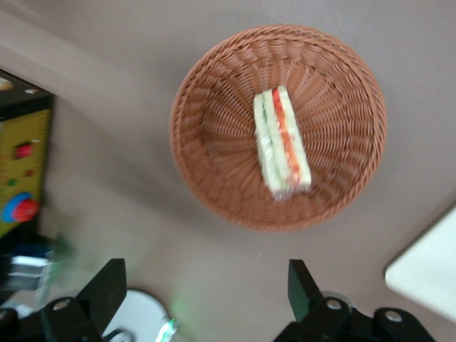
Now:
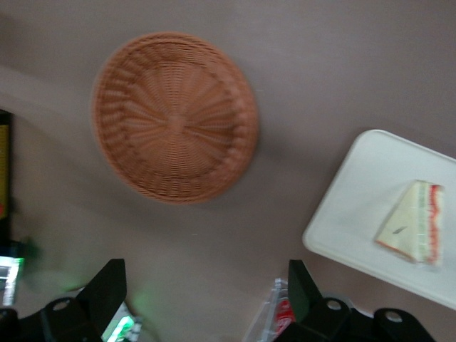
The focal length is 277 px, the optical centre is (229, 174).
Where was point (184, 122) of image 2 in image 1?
hidden
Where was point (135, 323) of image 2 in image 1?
[173, 328]
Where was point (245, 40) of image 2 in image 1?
[383, 45]
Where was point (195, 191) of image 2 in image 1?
[281, 216]
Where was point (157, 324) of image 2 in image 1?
[196, 331]
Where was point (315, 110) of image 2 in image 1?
[443, 141]
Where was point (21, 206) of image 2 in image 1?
[54, 200]
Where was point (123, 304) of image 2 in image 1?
[162, 310]
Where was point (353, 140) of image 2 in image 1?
out of view
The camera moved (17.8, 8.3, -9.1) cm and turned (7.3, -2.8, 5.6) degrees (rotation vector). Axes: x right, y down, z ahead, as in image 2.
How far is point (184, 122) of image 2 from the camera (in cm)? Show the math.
Match in image 1: hidden, so can't triangulate
Estimated depth ≈ 51.2 cm
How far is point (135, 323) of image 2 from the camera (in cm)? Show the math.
Match in image 1: (173, 328)
Lens distortion: small
With the camera's turn undone = (173, 328) rotated by (-7.3, 2.8, -5.6) degrees = (201, 381)
Shift in x = 201 − 135 = 66 px
Pixels from centre = 201 − 229 = -28 px
Depth = (focal length × move right − pixels from centre × move ahead) / shift = (277 × 17.8 − (-28) × (-9.1)) / 66 = (4930.6 − 254.8) / 66 = 4675.8 / 66 = 70.8 cm
